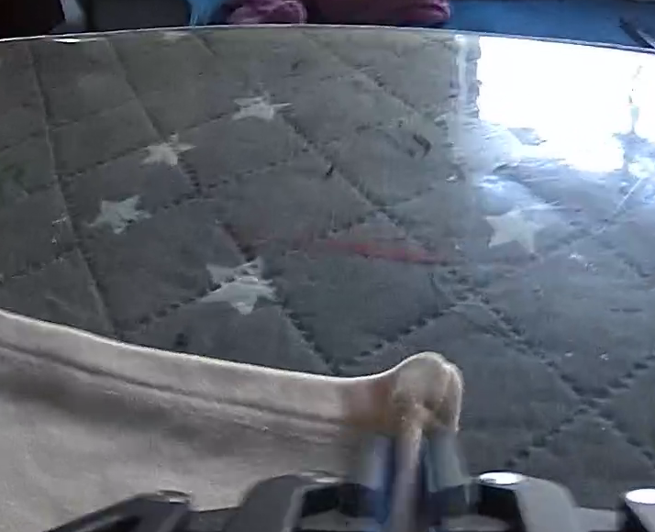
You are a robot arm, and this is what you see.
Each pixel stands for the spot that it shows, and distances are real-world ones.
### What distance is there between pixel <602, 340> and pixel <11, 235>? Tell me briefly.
Looks like 23.8 cm.

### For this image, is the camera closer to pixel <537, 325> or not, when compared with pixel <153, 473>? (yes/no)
no

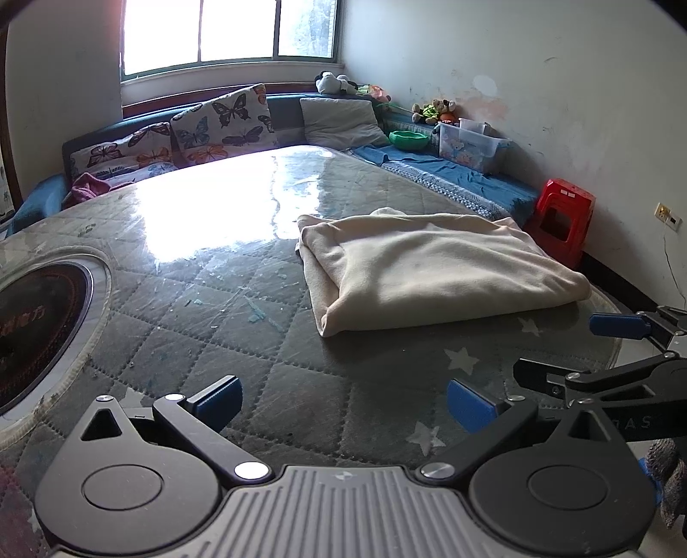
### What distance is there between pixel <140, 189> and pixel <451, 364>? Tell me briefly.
Looks like 55.2 cm.

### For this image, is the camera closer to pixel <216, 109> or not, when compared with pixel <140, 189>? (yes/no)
no

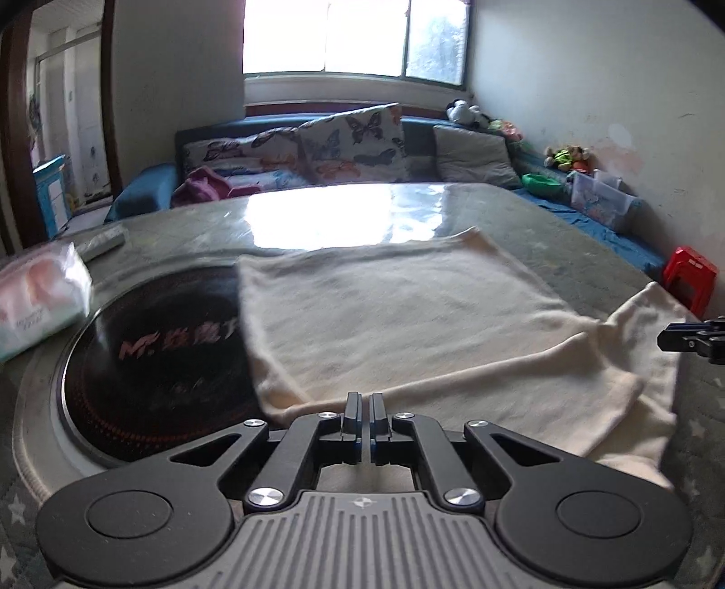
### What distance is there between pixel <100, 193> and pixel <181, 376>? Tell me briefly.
Looks like 436.1 cm.

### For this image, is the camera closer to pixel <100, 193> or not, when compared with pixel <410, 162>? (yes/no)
no

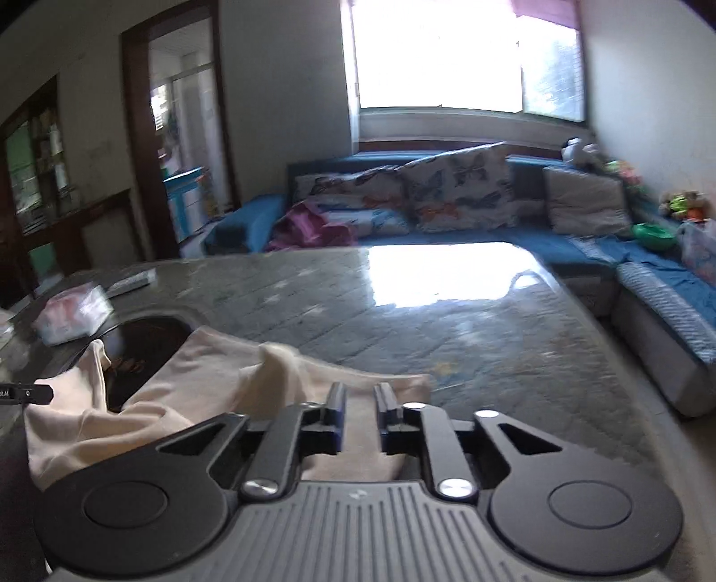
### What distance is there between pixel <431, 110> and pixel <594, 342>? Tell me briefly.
Looks like 254.2 cm.

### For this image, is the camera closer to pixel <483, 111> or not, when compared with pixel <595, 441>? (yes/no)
no

